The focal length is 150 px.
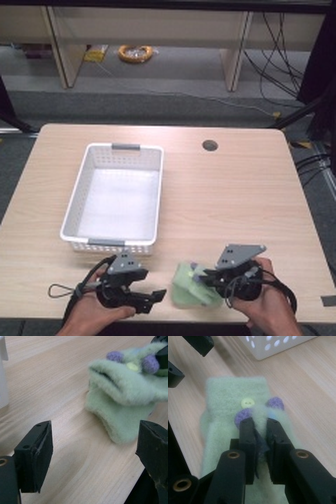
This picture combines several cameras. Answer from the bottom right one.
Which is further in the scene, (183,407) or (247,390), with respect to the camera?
(183,407)

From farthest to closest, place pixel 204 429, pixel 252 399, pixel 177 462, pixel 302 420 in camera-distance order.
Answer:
pixel 177 462
pixel 302 420
pixel 204 429
pixel 252 399

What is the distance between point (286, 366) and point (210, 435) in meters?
0.168

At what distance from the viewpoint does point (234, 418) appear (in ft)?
0.323

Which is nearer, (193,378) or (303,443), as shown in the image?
(303,443)

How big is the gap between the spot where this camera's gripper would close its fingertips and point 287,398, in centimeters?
10.0

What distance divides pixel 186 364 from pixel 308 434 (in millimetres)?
192

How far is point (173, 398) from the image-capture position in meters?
0.194

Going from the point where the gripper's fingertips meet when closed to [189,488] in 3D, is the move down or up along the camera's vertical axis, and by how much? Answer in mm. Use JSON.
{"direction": "down", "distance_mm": 18}

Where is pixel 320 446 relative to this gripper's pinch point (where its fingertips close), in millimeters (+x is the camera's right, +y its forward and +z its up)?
(73, 59, -23)

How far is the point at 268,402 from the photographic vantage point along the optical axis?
0.361ft

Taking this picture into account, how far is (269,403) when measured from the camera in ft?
0.348

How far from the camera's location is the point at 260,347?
0.199m

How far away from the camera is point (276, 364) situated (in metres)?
0.221

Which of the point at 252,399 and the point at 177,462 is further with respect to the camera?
the point at 177,462

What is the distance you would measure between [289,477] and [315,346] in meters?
0.235

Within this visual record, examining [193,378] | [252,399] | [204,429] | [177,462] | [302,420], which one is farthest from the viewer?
[177,462]

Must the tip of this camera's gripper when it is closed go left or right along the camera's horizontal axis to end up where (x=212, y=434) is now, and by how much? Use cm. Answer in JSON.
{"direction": "left", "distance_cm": 2.8}

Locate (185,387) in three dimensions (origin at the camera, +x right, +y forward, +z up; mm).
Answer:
(-91, 202, 44)

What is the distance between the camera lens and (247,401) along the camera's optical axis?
103 mm

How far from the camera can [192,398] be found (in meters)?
0.195

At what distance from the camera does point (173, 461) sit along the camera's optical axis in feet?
0.754

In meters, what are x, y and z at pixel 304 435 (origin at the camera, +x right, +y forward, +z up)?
(0.059, 0.176, -0.018)

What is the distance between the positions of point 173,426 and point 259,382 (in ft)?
0.399
